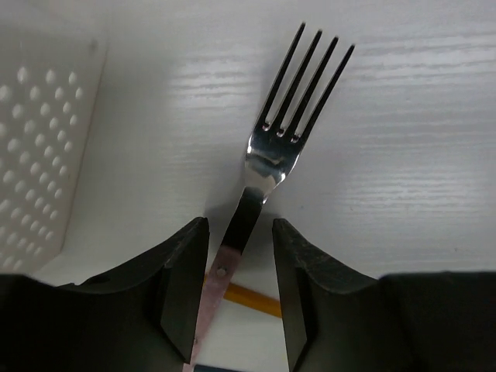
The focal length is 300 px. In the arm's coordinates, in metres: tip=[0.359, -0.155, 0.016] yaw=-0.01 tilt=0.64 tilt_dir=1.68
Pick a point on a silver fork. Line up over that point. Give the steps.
Silver fork: pixel (274, 147)
Spot straight below the gripper: (238, 223)
Gap right in the image ≈ 0.018 m
Gap up in the image ≈ 0.037 m
Image right, in the arm's axes = (cos(yaw), sin(yaw)) = (cos(-0.01), sin(-0.01)) = (1.000, -0.010)
Image up, in the arm's axes = (-sin(yaw), cos(yaw)) = (0.010, 1.000)
Move = gap right × image right + gap up × image up = 0.018 × (1.000, -0.010) + 0.037 × (0.010, 1.000) = (0.018, 0.037) m
Goal = tip + move = (0.359, -0.155) + (0.018, 0.037) = (0.377, -0.118) m
Distance to move = √(0.018² + 0.037²) = 0.041 m
Already lined up (within 0.02 m)? 0.041 ≥ 0.02, so no
